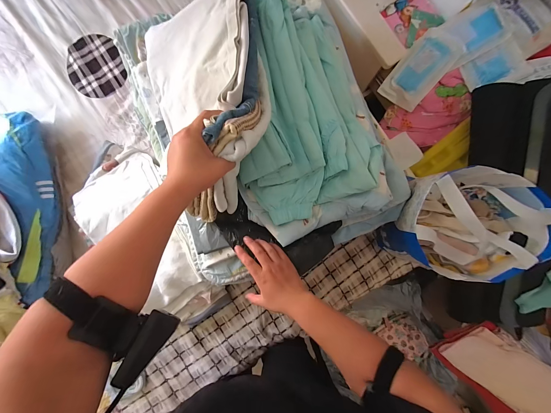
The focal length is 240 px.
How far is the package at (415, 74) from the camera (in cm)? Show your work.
Edge pixels: (451, 35), (394, 104)
Actual size ≈ 27.8 cm
Size in pixels = √((451 - 394)² + (104 - 35)²) = 89 px
Distance from the camera = focal length × actual size / size in pixels = 240 × 27.8 / 89 = 75.0 cm
